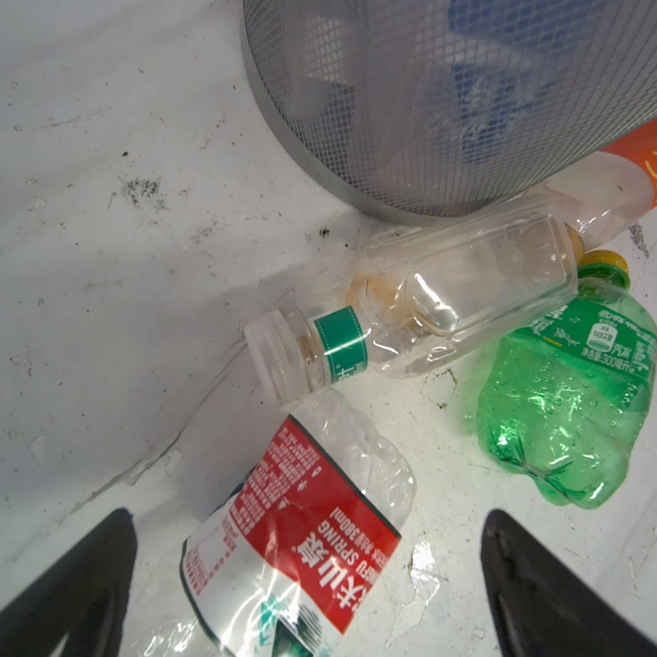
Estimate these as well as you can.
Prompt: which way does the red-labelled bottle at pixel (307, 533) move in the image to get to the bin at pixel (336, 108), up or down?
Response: up

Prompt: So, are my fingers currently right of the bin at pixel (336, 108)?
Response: nope

